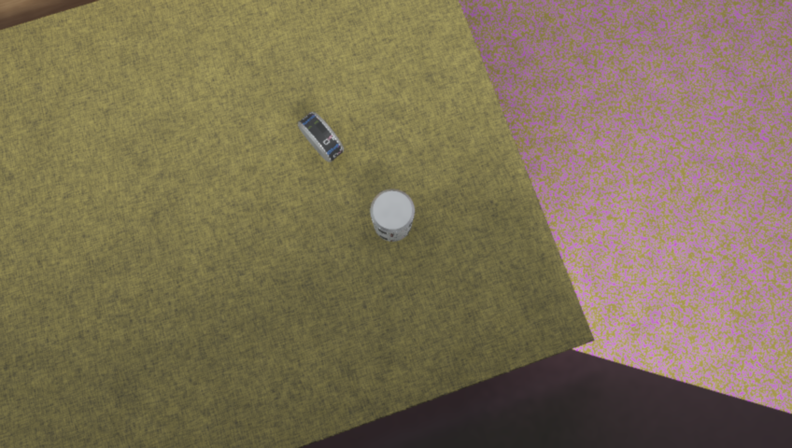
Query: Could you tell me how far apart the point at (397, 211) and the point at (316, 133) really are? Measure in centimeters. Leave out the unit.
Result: 19.2
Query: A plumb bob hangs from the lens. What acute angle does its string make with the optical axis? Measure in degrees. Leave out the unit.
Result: 9
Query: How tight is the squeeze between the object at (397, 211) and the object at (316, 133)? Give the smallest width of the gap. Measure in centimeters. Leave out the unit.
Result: 11.1
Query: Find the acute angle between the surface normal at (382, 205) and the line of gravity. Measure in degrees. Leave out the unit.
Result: 0
